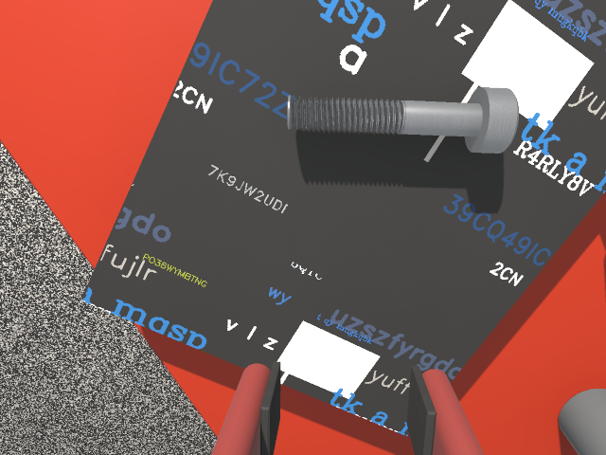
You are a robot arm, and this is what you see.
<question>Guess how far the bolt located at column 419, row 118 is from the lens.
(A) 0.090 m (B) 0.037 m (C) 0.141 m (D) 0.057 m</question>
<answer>C</answer>
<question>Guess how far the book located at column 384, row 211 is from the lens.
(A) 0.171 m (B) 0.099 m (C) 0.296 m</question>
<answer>A</answer>
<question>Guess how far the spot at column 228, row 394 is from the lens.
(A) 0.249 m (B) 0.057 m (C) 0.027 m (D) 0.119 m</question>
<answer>A</answer>
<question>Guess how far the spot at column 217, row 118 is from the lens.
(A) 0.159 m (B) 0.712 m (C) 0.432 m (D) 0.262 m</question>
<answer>A</answer>
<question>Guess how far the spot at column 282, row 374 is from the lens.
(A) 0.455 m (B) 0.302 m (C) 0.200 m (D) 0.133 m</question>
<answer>C</answer>
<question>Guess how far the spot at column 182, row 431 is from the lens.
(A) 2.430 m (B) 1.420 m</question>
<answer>B</answer>
